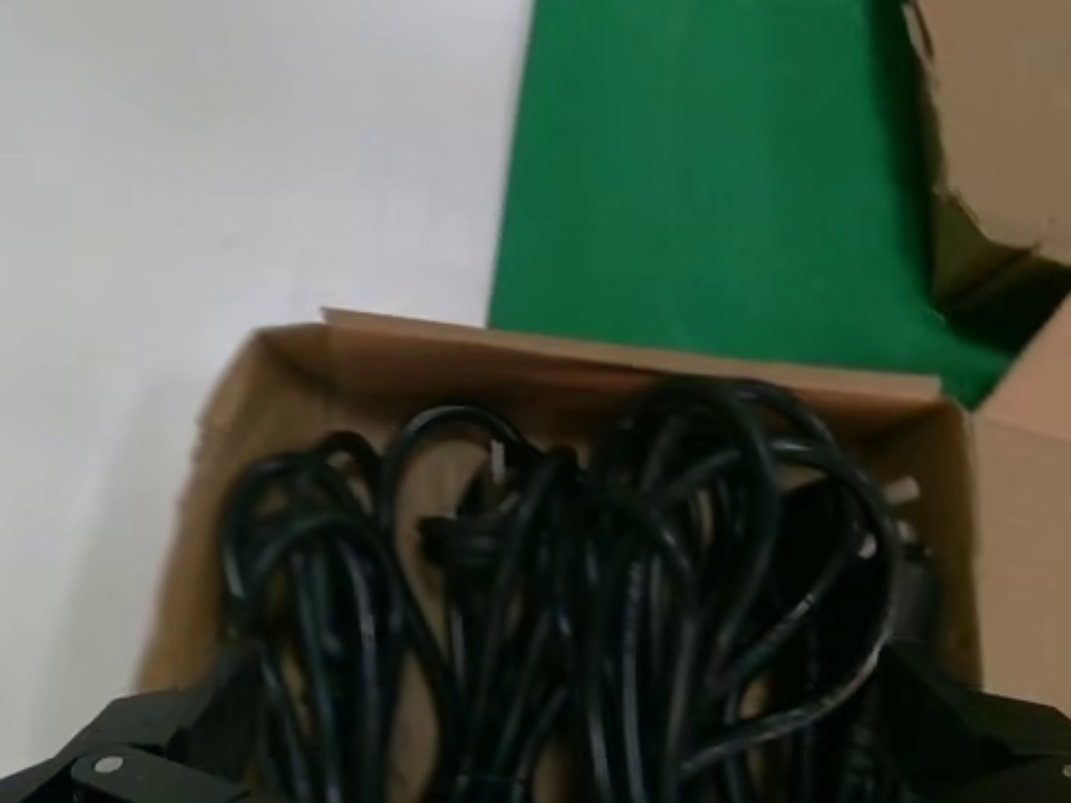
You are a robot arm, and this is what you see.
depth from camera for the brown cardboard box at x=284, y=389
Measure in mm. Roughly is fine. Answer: ~266 millimetres
